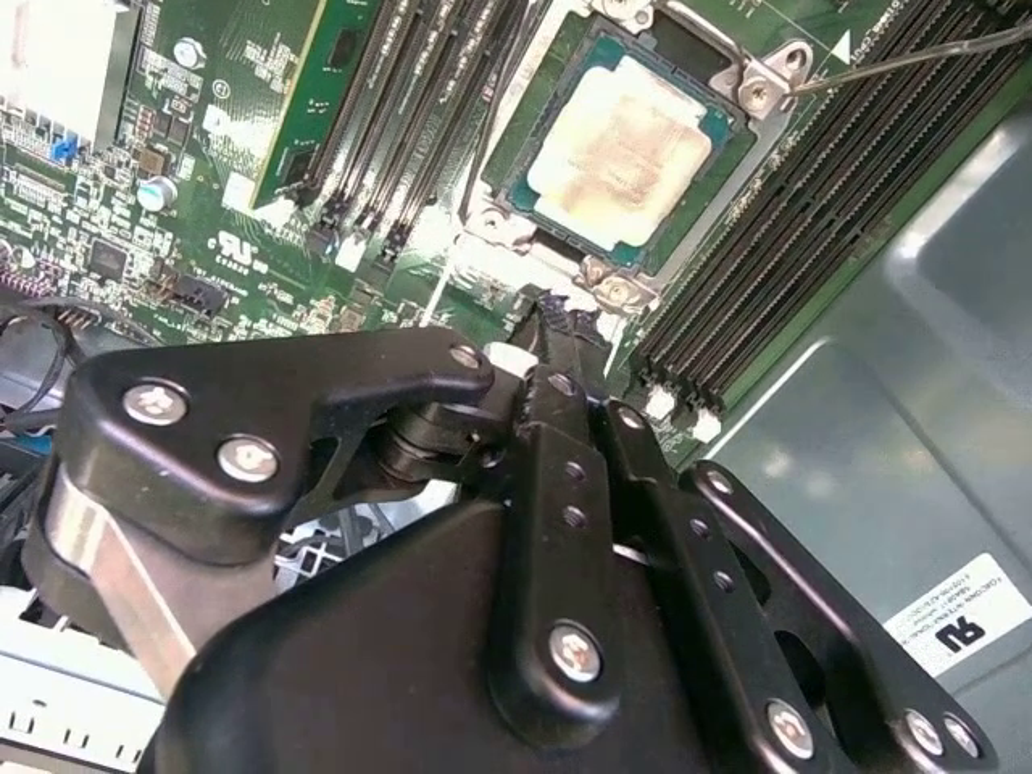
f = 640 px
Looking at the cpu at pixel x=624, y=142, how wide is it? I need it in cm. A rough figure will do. 4 centimeters
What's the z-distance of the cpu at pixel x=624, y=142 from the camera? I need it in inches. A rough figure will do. 7 inches
